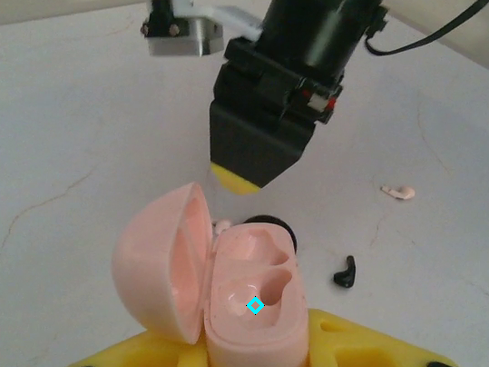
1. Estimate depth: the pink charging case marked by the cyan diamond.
7.4 cm
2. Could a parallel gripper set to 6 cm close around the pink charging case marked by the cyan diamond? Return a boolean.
true
